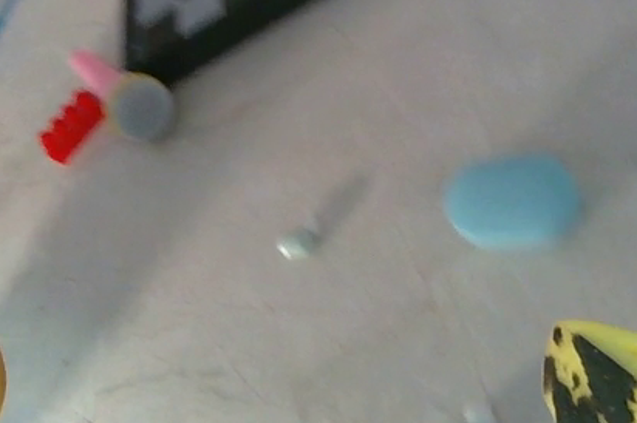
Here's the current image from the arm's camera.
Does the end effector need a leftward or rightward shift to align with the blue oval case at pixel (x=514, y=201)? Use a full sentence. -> Aligning the TCP with the blue oval case at pixel (x=514, y=201) requires a shift to the right.
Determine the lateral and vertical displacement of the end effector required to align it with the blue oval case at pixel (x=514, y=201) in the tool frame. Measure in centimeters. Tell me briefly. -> Shift 11.4 cm to the right and 8.3 cm down.
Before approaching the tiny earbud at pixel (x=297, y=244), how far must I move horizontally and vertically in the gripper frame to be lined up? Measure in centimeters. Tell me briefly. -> Shift 1.8 cm to the right and 14.5 cm down.
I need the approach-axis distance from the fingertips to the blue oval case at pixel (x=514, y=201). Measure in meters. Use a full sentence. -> The forward distance from the fingertips along the tool axis to the blue oval case at pixel (x=514, y=201) is 0.169 m.
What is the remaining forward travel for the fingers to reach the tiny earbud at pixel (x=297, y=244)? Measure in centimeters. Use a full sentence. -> In the gripper's forward direction, the gap from the tips to the tiny earbud at pixel (x=297, y=244) measures 21.7 cm.
